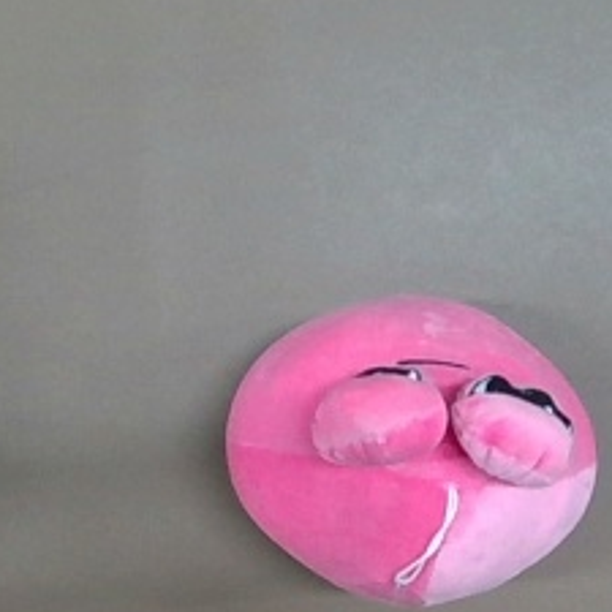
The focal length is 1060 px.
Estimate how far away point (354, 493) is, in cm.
47.4
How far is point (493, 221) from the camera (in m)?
0.588
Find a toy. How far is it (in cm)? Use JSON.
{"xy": [409, 447], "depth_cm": 42.5}
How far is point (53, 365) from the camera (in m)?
0.605
